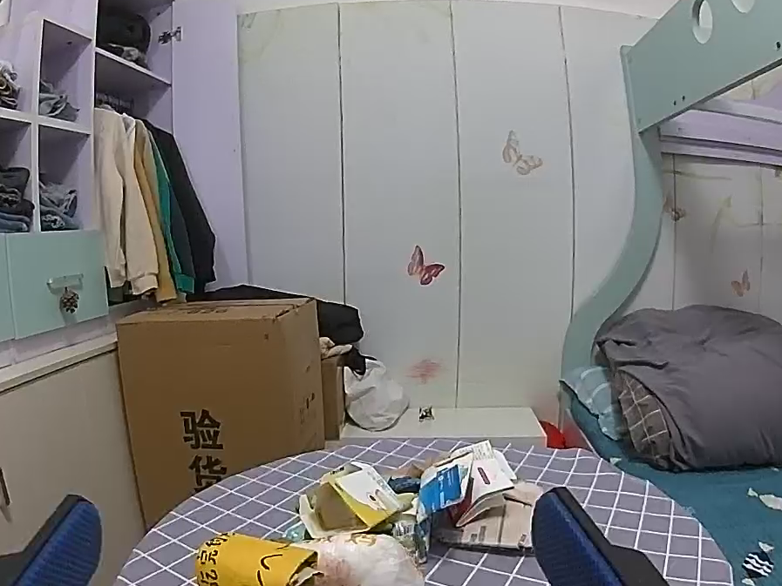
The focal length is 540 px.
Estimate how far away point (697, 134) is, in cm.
140.2
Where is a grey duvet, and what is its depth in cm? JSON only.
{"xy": [723, 387], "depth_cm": 102.1}
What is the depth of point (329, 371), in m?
1.580
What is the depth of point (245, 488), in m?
0.614
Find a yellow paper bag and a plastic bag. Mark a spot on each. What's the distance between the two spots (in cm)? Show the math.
Yellow paper bag: pixel (258, 579), depth ≈ 35.3 cm
Plastic bag: pixel (379, 399), depth ≈ 165.4 cm
Offset in the image plane ≈ 23.5 cm
Depth offset = 165.4 − 35.3 = 130.1 cm
Straight-line distance = √(offset in the image plane² + depth offset²) = √(23.5² + 130.1²) = 132.2 cm
